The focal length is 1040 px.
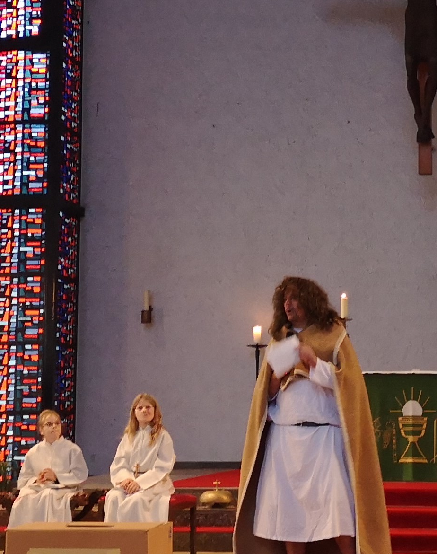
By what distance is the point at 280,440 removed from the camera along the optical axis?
15.6 feet

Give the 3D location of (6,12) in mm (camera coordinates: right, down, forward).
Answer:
(-2067, -2580, 10009)

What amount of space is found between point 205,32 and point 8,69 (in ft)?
6.42

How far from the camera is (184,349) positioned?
32.8 ft

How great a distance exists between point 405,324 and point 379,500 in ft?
16.8

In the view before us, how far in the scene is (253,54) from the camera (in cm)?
1014

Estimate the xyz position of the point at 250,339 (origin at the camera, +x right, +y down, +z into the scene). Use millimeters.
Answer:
(309, 596, 9943)

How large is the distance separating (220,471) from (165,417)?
2.50ft

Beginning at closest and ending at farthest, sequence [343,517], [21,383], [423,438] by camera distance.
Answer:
[343,517], [423,438], [21,383]

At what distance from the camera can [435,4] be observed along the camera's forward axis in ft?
31.7

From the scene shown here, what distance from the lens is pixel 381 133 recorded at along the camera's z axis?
9999 mm

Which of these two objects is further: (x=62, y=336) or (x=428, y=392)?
(x=62, y=336)

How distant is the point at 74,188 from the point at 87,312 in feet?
4.00

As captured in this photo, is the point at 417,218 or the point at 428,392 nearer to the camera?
the point at 428,392

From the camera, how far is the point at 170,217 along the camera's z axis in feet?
33.2

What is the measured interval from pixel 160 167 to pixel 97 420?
2.53m

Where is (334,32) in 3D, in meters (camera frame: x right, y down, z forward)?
(1.13, -2.39, 10.11)

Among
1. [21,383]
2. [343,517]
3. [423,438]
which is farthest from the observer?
[21,383]

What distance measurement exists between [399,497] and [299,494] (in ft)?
9.32

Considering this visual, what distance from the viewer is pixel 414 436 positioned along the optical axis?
7.64 meters

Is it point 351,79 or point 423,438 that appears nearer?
point 423,438

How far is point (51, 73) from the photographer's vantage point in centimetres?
979

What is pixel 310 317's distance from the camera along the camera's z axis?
4.80 m
